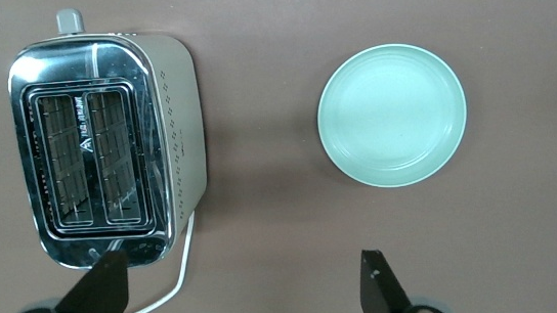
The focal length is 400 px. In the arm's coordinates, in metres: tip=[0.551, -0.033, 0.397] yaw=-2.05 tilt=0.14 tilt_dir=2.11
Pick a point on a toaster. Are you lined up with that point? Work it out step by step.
Toaster: at (106, 106)
Where the gripper would land: (283, 94)
Offset right in the picture ≈ -0.175 m
Offset up in the picture ≈ 0.017 m (measured in the arm's xy plane; from this camera angle, the point appears below the landing spot)
Picture right, in the arm's axes = (cos(yaw), sin(yaw)) = (cos(-2.05), sin(-2.05)) = (-0.461, -0.887)
Picture up, in the arm's axes = (-sin(yaw), cos(yaw)) = (0.887, -0.461)
Move = offset right * picture right + offset up * picture up = -0.175 * (-0.461, -0.887) + 0.017 * (0.887, -0.461) = (0.096, 0.147) m
New position = tip + move = (0.551, -0.033) + (0.096, 0.147) = (0.647, 0.114) m
Distance to move = sqrt(0.096^2 + 0.147^2) = 0.176 m
Lined up (within 0.02 m)? 0.176 >= 0.02, so no
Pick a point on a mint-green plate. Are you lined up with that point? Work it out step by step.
Mint-green plate: at (393, 109)
Where the gripper would land: (283, 94)
Offset right in the picture ≈ 0.153 m
Offset up in the picture ≈ -0.023 m
Picture right, in the arm's axes = (cos(yaw), sin(yaw)) = (cos(-2.05), sin(-2.05)) = (-0.461, -0.887)
Picture up, in the arm's axes = (-sin(yaw), cos(yaw)) = (0.887, -0.461)
Move = offset right * picture right + offset up * picture up = 0.153 * (-0.461, -0.887) + (-0.023) * (0.887, -0.461) = (-0.091, -0.125) m
New position = tip + move = (0.551, -0.033) + (-0.091, -0.125) = (0.460, -0.158) m
Distance to move = sqrt((-0.091)^2 + (-0.125)^2) = 0.155 m
Lined up (within 0.02 m)? 0.155 >= 0.02, so no
